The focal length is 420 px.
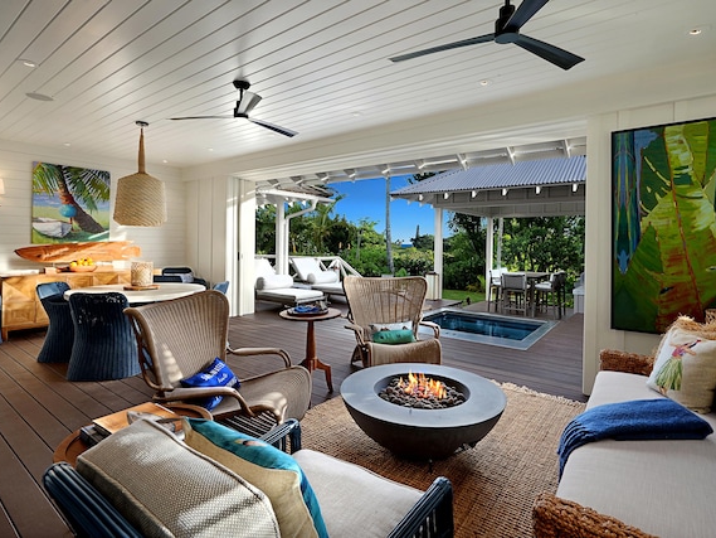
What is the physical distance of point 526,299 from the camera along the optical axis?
29.1 ft

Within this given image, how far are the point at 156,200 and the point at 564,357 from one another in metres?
5.06

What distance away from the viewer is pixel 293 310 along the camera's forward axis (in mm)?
4444

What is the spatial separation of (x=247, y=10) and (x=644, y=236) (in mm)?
3438

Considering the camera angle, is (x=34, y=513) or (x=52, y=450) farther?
(x=52, y=450)

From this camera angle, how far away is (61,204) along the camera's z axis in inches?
266

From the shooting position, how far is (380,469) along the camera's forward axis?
2.47m

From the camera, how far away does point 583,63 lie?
323 centimetres

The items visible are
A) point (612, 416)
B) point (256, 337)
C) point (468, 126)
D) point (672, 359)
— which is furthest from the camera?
point (256, 337)

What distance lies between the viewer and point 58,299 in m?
4.95

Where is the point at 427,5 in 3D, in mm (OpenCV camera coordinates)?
(421, -1591, 2503)

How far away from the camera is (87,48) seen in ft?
10.5

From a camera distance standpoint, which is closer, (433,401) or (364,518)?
(364,518)

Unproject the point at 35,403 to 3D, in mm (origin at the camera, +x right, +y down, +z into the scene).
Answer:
(-2672, 1119, 3565)

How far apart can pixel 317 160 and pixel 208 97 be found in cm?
209

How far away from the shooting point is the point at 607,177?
358cm

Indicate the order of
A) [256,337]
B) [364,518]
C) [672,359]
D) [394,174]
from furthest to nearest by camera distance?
[394,174], [256,337], [672,359], [364,518]

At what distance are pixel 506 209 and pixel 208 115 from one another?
26.7ft

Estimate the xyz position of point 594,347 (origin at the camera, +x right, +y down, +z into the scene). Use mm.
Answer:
(2169, 715, 3731)

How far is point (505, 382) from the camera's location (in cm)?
405

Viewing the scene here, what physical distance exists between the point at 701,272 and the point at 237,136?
545cm

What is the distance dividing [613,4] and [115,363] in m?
5.02

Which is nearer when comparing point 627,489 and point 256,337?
point 627,489
